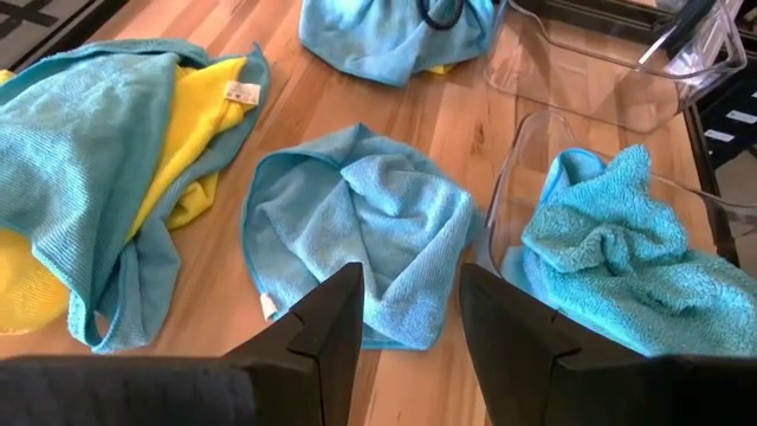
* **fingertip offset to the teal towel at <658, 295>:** 0.193 metres to the right / 0.095 metres down / 0.147 metres forward
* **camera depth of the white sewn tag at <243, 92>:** 0.374 metres
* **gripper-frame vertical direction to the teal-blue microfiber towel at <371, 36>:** up
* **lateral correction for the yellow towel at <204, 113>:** 0.176 metres to the left
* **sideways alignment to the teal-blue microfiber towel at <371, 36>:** 0.023 metres to the left
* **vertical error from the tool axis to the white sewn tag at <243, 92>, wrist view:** 0.042 metres up
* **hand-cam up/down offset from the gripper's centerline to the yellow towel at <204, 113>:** 0.025 metres up
